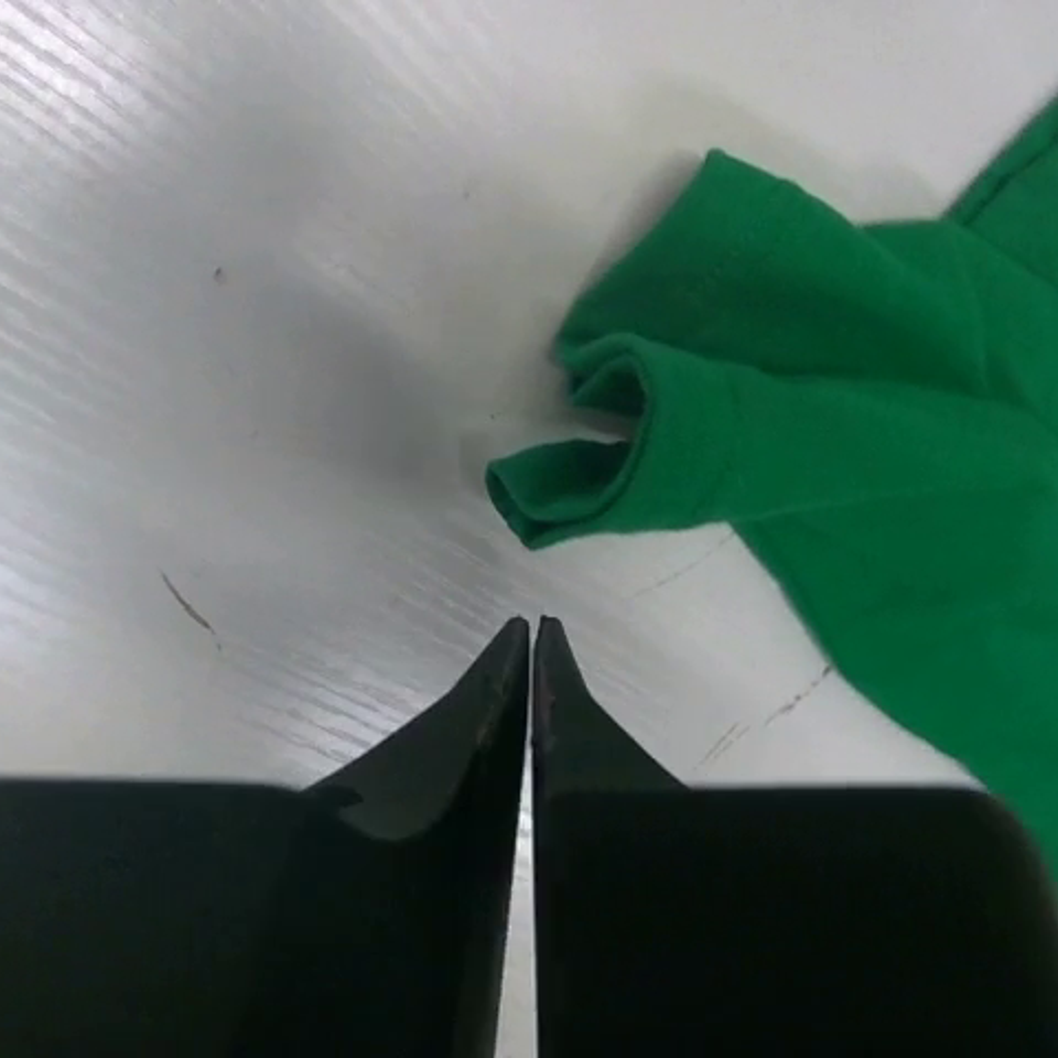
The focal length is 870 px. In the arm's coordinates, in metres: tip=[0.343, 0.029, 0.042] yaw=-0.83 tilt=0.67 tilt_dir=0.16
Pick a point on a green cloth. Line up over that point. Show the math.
Green cloth: pixel (977, 424)
Spot straight below the gripper: (477, 575)
Gap right in the picture ~ 0.094 m
Gap up in the picture ~ 0.030 m
Picture right, in the arm's axes = (cos(yaw), sin(yaw)) = (cos(-0.83), sin(-0.83)) = (0.675, -0.738)
Picture up, in the arm's axes = (-sin(yaw), cos(yaw)) = (0.738, 0.675)
Move = gap right * picture right + gap up * picture up = 0.094 * (0.675, -0.738) + 0.030 * (0.738, 0.675) = (0.086, -0.049) m
Target = tip + move = (0.343, 0.029) + (0.086, -0.049) = (0.429, -0.020) m
Length of the move = sqrt(0.086**2 + (-0.049)**2) = 0.099 m
Lined up to begin with (within 0.02 m)? 0.099 >= 0.02, so no
